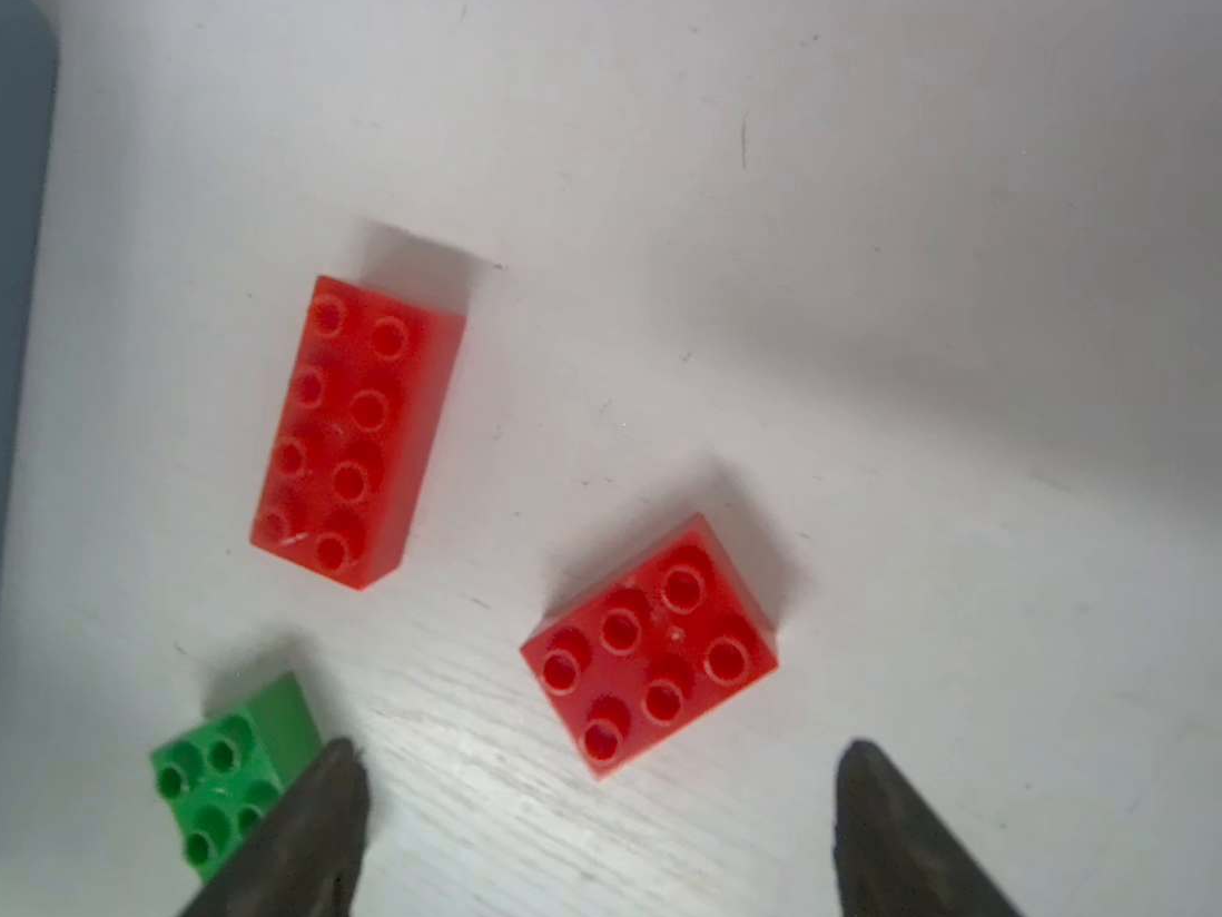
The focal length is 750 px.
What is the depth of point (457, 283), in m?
0.19
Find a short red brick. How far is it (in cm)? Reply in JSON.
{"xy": [650, 646], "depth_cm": 16.1}
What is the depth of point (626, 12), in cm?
17.9
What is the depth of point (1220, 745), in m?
0.16
